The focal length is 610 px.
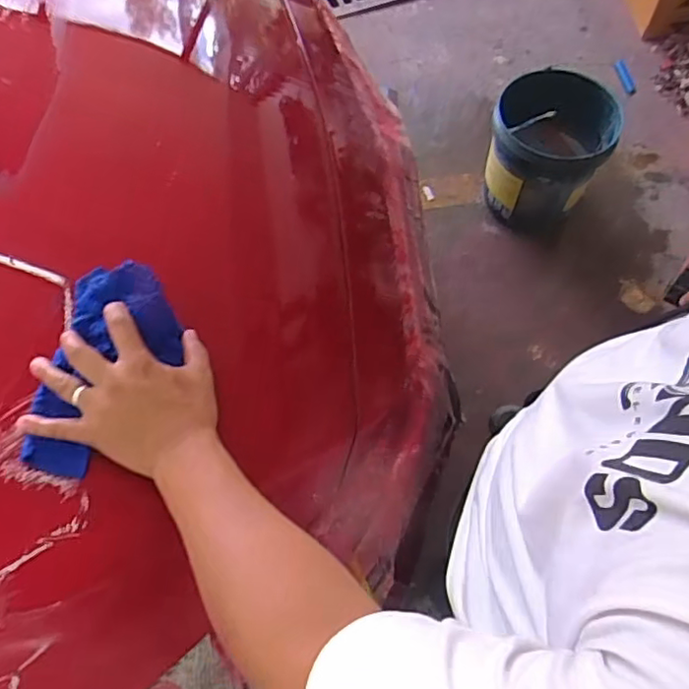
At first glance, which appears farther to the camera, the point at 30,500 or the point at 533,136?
the point at 533,136

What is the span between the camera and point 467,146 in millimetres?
2085

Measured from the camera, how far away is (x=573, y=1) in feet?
7.593

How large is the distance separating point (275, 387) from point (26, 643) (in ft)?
4.240

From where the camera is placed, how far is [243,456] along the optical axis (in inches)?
67.17

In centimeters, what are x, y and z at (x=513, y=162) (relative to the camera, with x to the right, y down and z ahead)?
(44.1, -47.4, 158.6)

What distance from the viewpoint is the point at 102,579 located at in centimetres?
53.3

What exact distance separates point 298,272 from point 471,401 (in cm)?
58.5

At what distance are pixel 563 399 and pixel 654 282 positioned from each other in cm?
152.6

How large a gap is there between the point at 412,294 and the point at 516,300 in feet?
3.087

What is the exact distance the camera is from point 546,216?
1775mm

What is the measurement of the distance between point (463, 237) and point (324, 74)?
883mm

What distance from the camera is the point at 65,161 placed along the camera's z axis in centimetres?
141.1

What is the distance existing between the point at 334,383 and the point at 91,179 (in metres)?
0.875

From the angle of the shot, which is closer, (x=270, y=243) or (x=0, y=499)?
(x=0, y=499)

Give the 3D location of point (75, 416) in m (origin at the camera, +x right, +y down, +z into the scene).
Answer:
(-0.240, 0.064, 0.542)

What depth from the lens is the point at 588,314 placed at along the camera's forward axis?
170.1cm

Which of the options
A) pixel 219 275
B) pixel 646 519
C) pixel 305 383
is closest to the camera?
pixel 646 519

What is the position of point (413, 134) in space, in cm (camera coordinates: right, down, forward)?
(23.3, -70.4, 203.6)

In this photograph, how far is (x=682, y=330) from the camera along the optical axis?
384 mm

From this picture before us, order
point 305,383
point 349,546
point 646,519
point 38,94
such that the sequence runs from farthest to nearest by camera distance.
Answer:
point 305,383
point 38,94
point 349,546
point 646,519

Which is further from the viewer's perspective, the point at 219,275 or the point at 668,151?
the point at 668,151

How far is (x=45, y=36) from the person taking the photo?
30.40 inches
